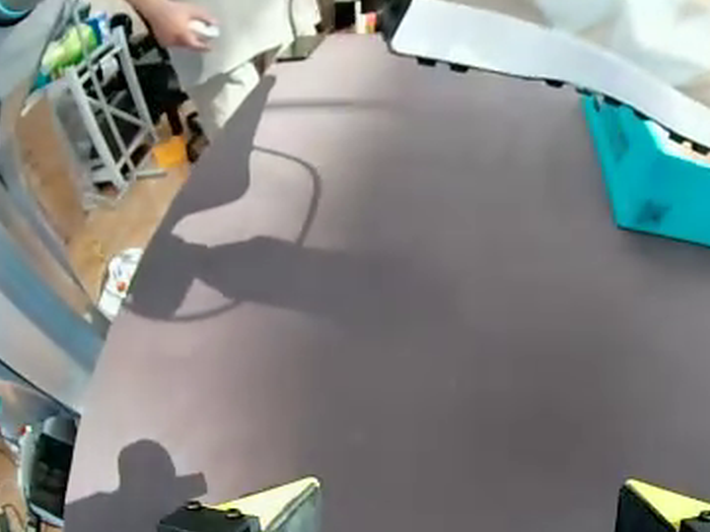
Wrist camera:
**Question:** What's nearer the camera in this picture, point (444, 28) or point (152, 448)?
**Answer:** The closer one is point (444, 28).

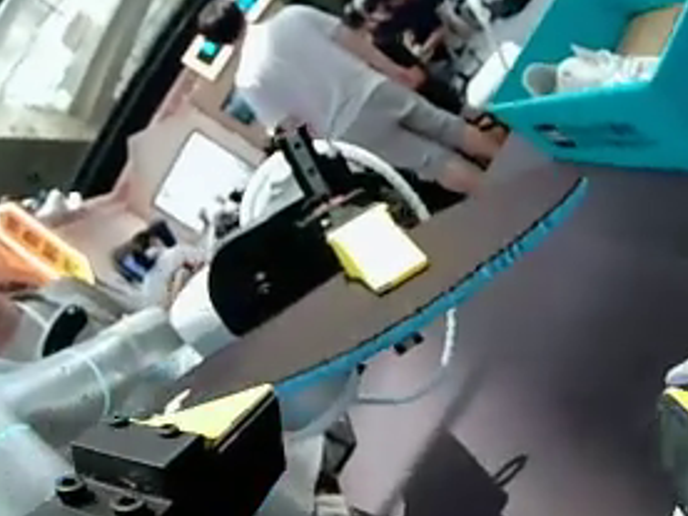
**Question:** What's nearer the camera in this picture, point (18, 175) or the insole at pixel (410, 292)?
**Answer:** The closer one is the insole at pixel (410, 292).

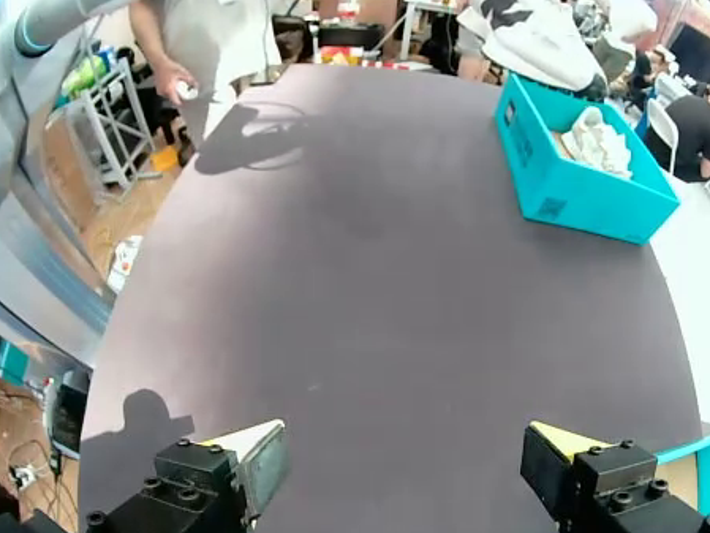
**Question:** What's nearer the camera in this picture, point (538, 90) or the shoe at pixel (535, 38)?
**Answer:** The closer one is the shoe at pixel (535, 38).

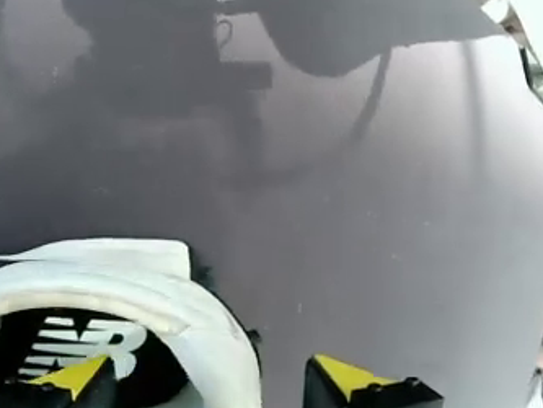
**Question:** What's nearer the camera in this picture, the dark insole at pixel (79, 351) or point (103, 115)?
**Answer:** The closer one is the dark insole at pixel (79, 351).

